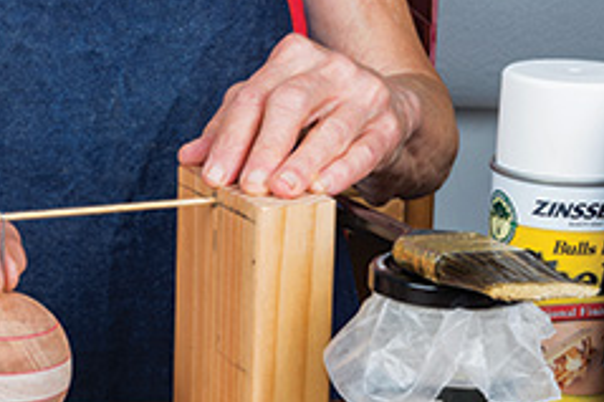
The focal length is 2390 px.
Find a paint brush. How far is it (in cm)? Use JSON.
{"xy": [466, 259], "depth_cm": 99.8}
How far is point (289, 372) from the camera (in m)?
1.087
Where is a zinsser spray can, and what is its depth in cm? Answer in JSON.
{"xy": [582, 243], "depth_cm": 103.6}
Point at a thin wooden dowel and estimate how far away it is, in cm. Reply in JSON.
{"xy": [13, 216], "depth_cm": 106.4}
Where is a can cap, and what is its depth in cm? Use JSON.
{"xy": [569, 120], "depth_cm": 101.7}
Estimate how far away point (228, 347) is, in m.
1.105
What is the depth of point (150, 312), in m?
1.398
